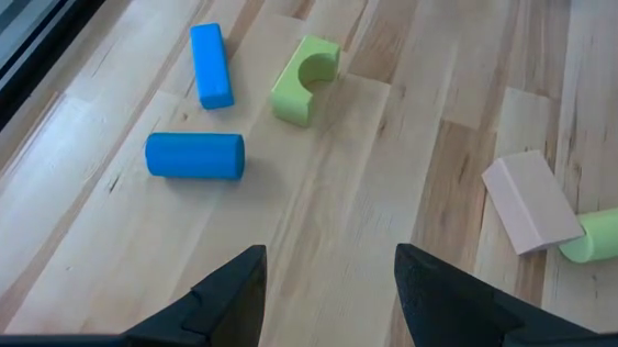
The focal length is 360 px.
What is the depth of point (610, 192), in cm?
25.2
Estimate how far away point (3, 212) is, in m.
0.250
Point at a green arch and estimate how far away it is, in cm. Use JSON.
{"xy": [306, 80], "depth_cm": 27.3}
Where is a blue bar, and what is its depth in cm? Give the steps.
Position in the image: (211, 66)
Opposite edges: (194, 68), (228, 63)
Size in pixels = sqrt((228 - 194)^2 + (68 - 63)^2) = 34 px
Real size: about 2.7 cm
Distance = focal length * real size / size in pixels = 360 * 2.7 / 34 = 28.6 cm
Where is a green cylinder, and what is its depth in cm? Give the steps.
Position in the image: (608, 233)
Opposite edges: (602, 211), (611, 257)
Size in pixels = sqrt((611 - 602)^2 + (257 - 211)^2) = 47 px
Real size: about 2.9 cm
Distance = focal length * real size / size in pixels = 360 * 2.9 / 47 = 22.2 cm
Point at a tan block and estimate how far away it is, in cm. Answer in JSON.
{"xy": [530, 202], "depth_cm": 21.9}
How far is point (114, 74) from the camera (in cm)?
29.6
